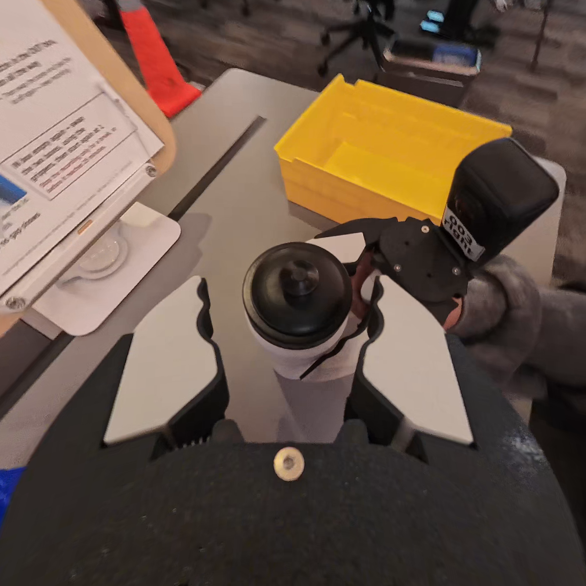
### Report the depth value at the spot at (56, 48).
Approx. 23.3 centimeters.

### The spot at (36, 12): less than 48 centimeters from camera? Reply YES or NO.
YES.

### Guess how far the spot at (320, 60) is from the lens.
Approx. 179.1 centimeters.

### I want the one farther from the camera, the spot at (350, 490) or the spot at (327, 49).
The spot at (327, 49).

